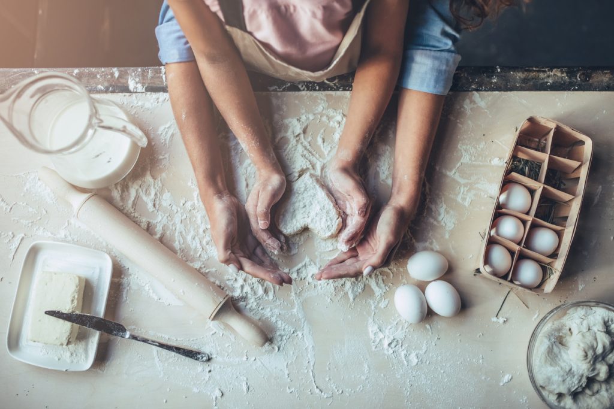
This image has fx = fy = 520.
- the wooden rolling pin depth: 69.2 cm.
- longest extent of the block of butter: 9.7 cm.
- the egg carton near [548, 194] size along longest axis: 22.5 cm.
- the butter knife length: 22.8 cm.
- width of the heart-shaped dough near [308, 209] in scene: 8.6 cm.
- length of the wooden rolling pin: 37.8 cm.
